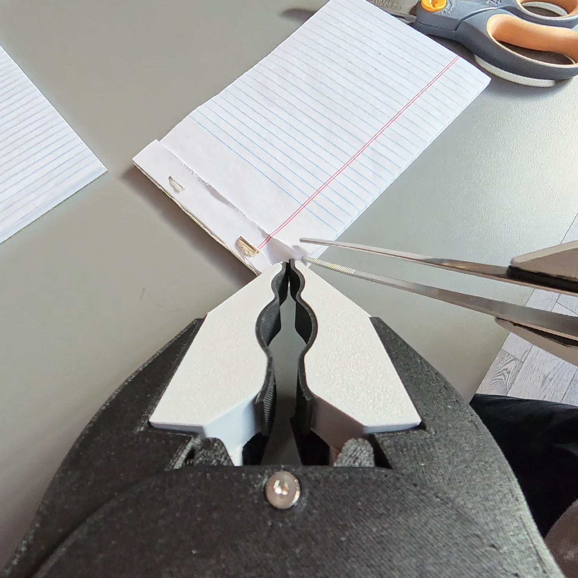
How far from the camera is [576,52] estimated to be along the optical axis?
18.9 cm

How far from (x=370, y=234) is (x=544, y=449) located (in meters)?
0.33

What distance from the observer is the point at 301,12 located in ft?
0.74

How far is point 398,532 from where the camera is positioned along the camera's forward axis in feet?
0.15

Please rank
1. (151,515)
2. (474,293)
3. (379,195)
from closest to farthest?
(151,515) → (474,293) → (379,195)

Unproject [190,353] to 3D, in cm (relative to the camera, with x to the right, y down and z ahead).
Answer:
(-2.8, 1.9, 8.3)

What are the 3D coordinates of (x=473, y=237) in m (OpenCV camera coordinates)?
(0.104, -0.029, 0.160)

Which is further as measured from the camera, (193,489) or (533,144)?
(533,144)

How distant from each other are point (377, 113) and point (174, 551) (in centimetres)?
22.7

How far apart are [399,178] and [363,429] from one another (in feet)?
0.51

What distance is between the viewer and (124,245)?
169 millimetres

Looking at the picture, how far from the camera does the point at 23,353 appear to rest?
0.15 meters

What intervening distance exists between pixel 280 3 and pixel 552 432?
487 millimetres

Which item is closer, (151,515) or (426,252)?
(151,515)

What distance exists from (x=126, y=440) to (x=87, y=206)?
0.554 feet

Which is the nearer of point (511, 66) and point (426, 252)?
point (426, 252)

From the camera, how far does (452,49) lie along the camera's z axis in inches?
8.09

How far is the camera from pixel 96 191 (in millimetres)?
181

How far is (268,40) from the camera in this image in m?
0.22

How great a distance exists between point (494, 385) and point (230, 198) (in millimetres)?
1257

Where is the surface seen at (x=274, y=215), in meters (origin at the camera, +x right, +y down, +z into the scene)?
(-0.008, -0.043, 0.168)

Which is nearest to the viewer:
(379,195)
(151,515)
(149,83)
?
(151,515)

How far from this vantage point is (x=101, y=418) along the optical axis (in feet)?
0.22
